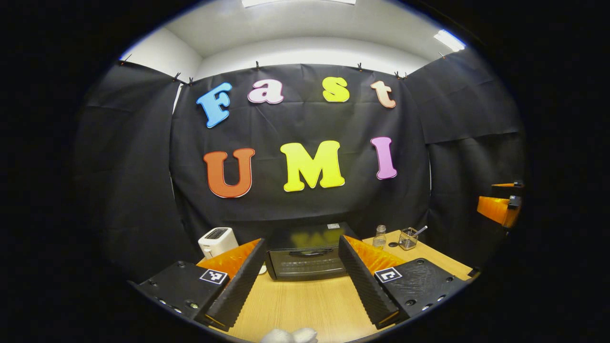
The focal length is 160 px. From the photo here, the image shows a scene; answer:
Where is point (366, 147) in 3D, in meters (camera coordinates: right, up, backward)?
(0.359, 0.172, -0.803)

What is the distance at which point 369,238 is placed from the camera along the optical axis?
704mm

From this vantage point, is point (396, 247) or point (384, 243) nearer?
point (384, 243)

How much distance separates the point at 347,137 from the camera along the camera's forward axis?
800 millimetres

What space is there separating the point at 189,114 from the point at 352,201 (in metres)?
1.134

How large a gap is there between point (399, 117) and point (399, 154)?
27.7 centimetres

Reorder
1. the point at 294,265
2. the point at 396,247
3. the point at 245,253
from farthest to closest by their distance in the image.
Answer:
the point at 396,247
the point at 294,265
the point at 245,253

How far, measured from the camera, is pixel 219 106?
73.1 cm

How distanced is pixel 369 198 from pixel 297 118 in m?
0.643

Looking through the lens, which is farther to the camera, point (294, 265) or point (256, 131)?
point (256, 131)

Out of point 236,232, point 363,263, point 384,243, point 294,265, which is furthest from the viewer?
point 236,232

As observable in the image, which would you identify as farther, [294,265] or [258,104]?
[258,104]

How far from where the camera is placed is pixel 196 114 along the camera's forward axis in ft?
2.252

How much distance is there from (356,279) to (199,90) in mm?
1200

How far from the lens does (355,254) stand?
10.3 cm

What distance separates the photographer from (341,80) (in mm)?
794

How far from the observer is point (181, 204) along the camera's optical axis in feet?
2.097

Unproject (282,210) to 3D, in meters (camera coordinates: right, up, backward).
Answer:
(-0.110, -0.212, -0.757)

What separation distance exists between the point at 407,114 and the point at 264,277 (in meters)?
1.326

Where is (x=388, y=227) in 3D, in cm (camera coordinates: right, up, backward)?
(52.7, -37.9, -79.2)

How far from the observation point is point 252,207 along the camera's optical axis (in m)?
0.739

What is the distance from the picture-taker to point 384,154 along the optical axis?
79.6 cm

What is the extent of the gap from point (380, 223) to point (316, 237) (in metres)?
0.535
